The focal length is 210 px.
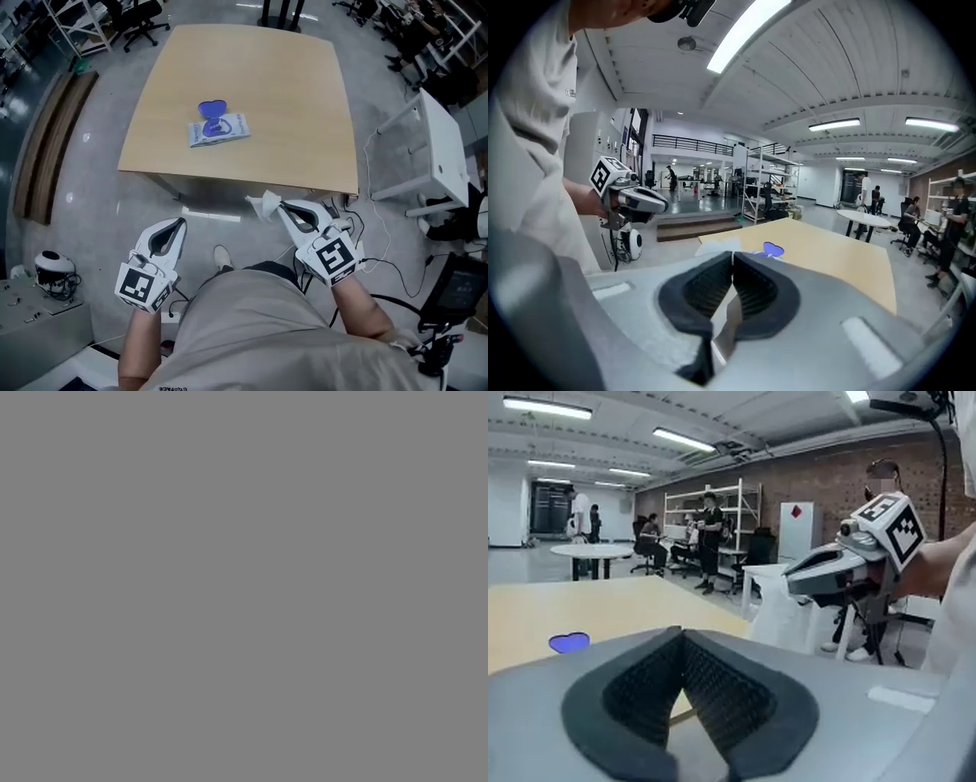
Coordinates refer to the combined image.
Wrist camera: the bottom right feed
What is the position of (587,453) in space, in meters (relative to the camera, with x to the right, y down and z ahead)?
(-3.718, -3.377, 3.853)

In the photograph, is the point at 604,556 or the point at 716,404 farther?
the point at 716,404

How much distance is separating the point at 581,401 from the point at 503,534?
5.47 meters

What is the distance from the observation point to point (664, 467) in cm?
485.0

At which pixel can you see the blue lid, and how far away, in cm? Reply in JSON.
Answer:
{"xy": [567, 644], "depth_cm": 45.1}

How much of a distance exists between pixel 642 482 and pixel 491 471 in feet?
16.13

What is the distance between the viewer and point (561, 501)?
4.48 m

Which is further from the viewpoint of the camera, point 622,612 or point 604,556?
point 604,556

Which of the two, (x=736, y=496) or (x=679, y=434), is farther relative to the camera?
(x=736, y=496)

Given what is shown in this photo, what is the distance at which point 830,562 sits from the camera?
0.912ft

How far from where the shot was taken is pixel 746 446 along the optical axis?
362.1 cm

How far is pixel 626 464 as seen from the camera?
4.51 metres

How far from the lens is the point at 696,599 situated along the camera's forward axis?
109.5 centimetres

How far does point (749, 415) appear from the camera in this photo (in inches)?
107.49

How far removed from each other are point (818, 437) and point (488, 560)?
7.46m

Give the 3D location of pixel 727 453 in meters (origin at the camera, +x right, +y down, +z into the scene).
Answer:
(0.010, -2.807, 3.918)

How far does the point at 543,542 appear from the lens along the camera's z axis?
16.154 feet

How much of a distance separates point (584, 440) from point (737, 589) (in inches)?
174.20
